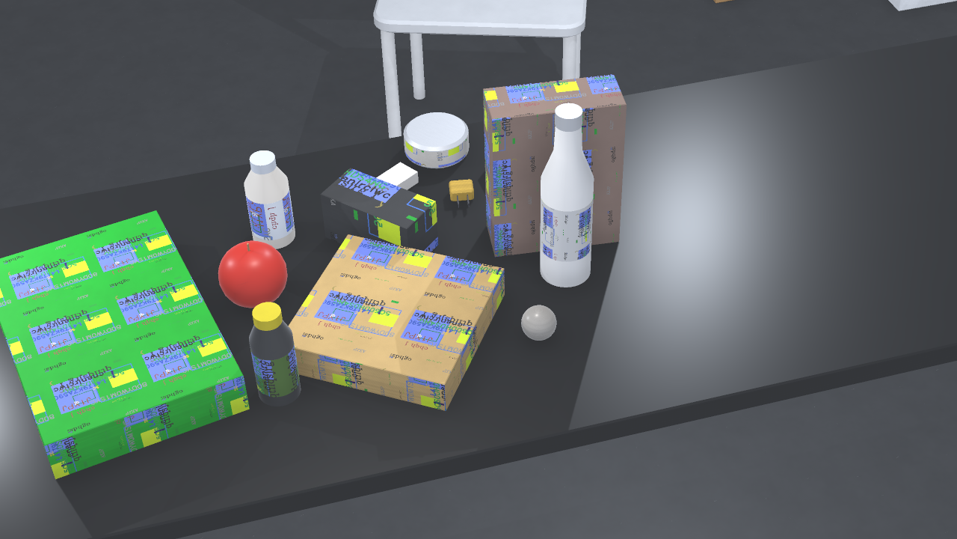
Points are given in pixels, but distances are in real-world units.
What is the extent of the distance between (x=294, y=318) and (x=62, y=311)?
0.851ft

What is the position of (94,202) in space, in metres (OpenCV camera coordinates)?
(-0.490, -0.085, 1.827)

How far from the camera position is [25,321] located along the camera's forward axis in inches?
62.41

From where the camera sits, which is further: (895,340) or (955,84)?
(955,84)

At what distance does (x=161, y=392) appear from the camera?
1499 mm

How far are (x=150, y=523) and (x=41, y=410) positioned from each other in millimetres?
171

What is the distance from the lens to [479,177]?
1.848 m

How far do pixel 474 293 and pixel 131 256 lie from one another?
1.322 ft

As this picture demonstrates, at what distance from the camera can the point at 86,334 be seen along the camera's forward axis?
5.143 feet

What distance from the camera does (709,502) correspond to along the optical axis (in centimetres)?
256.6

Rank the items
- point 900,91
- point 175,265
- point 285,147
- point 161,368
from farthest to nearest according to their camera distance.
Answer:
point 285,147 > point 900,91 > point 175,265 > point 161,368

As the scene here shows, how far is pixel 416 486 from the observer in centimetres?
260.9

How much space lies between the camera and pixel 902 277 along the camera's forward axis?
1.685m

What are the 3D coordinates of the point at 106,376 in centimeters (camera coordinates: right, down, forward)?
(-39.4, 11.4, 151.8)

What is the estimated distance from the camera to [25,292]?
1622 mm

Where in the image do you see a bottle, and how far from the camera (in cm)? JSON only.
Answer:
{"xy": [269, 201], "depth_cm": 170.1}

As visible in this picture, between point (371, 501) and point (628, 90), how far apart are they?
140.5 cm

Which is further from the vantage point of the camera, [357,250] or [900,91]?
[900,91]
